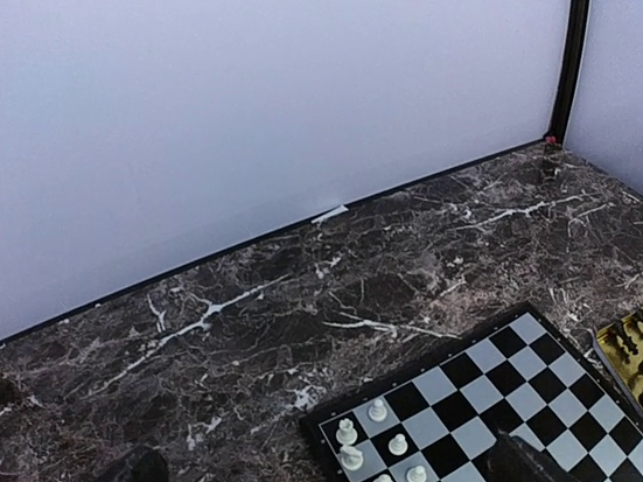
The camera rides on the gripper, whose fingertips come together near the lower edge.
### do i go right to grab the gold tray at 635,384? (yes/no)
Yes.

### How much farther forward along the gripper's axis is the gold tray at 635,384 than the fingertips? [centimetres]
18.1

### Does the end effector need a leftward or rightward shift to align with the board at 515,378?
right

### If the end effector travels 43 cm straight along where it's pointed, does it stop short of the board at 515,378? (yes/no)
No.

